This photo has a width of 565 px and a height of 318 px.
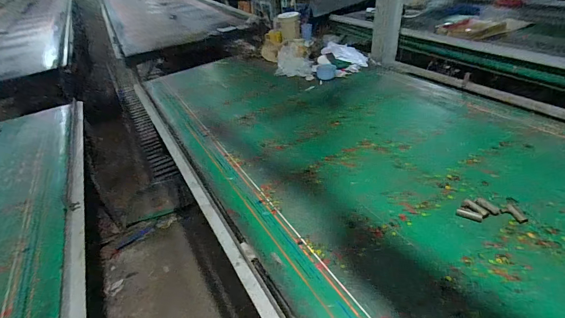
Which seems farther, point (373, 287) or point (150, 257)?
point (150, 257)

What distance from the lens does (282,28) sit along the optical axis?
1.974 meters

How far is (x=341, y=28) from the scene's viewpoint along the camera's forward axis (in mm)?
2588

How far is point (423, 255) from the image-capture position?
72.9 centimetres

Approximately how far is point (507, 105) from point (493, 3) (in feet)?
4.591

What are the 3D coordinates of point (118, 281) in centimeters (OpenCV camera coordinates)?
(-91.3, 68.3, 170.0)

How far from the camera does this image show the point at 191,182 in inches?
40.51

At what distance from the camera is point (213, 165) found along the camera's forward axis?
3.638 ft

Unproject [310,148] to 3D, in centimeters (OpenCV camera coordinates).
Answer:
(10.2, -3.7, 112.4)

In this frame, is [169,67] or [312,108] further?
[169,67]

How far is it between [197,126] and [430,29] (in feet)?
5.343

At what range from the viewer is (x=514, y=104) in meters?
1.228

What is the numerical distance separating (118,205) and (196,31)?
1480 millimetres

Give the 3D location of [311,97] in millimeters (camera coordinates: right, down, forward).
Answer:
(141, -299, 1491)

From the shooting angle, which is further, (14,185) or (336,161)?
(14,185)

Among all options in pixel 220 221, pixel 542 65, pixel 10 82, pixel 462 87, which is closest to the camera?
pixel 220 221

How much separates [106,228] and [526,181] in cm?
217.3

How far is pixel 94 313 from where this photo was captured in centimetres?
159.5

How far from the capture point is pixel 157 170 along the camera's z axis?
7.515 ft

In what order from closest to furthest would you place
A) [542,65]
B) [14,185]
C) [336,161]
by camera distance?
[336,161], [14,185], [542,65]

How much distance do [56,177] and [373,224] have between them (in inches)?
47.81

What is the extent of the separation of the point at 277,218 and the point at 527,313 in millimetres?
580

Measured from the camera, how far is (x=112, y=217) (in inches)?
81.55
